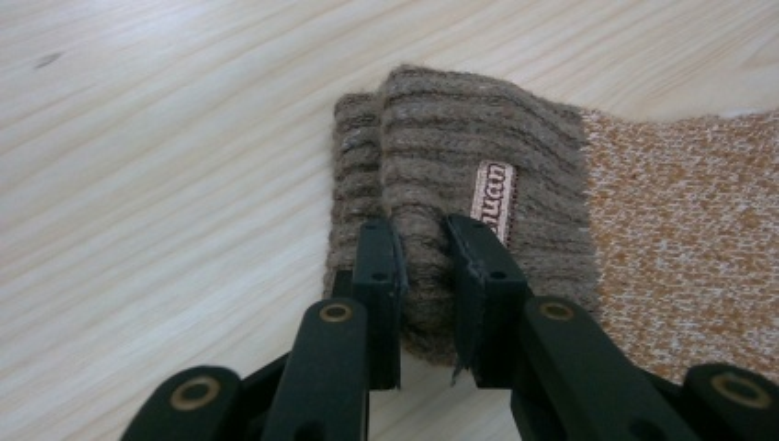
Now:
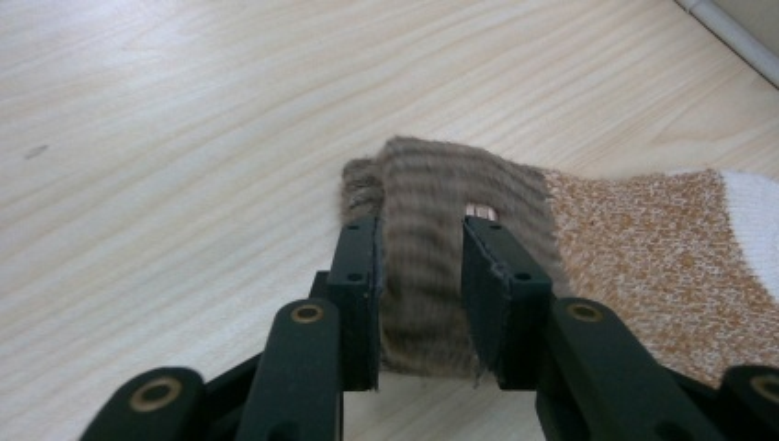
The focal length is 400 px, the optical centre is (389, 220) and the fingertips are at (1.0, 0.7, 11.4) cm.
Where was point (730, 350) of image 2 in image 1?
out of view
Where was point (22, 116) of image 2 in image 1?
[29, 19]
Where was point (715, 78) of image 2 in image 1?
out of view
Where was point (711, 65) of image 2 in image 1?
out of view
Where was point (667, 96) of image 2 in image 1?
[763, 12]
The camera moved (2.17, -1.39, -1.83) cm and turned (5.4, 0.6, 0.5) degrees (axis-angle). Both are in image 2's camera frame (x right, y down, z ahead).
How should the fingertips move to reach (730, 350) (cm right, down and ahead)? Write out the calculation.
Same point in image 1: out of view, so can't triangulate
Depth: about 16.2 cm
Right of the camera = (x - centre x) * depth / focal length = (730 - 389) * 16.2 / 400 = 13.8 cm
Down from the camera = (y - centre y) * depth / focal length = (350 - 220) * 16.2 / 400 = 5.3 cm
Offset = (right, down, depth) - fingertips = (13.8, 5.3, 16.2) - (1.0, 0.7, 11.4) = (12.8, 4.6, 4.8) cm
Between the fingers? no
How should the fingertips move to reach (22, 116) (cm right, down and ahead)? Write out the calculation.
Same point in image 1: (29, 19)
Lens distortion: small
With the camera's turn undone = (29, 19) rotated by (-5.4, -0.6, -0.5) degrees = (35, 66)
Shift in y = 66 - 116 = -50 px
Pixels from centre = 66 - 220 = -154 px
Depth = (focal length * move down - pixels from centre * move ahead) / shift = (400 * (-1.39) - (-154) * (-1.83)) / (-50) = (-556 - 281.82) / (-50) = -837.82 / (-50) = 16.8 cm
Right of the camera: about -15.6 cm
Down from the camera: about -4.4 cm
Offset = (right, down, depth) - fingertips = (-15.6, -4.4, 16.8) - (1.0, 0.7, 11.4) = (-16.6, -5.1, 5.4) cm
Between the fingers? no
